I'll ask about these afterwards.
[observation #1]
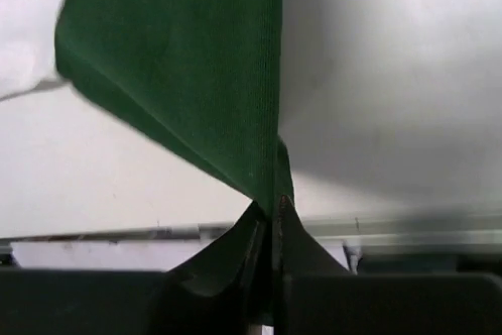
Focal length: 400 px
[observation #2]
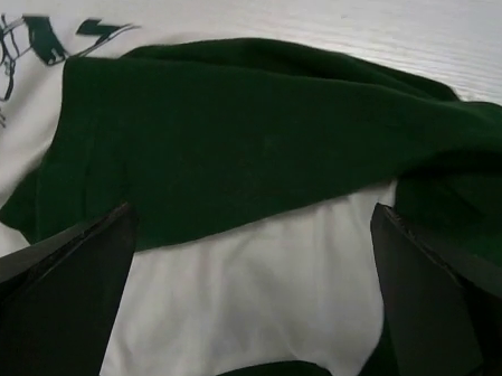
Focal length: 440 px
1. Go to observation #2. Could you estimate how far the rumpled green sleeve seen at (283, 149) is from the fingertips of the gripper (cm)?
7.2 cm
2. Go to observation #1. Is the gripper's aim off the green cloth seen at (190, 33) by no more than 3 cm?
nope
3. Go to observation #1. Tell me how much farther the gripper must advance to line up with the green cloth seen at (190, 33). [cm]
12.1 cm
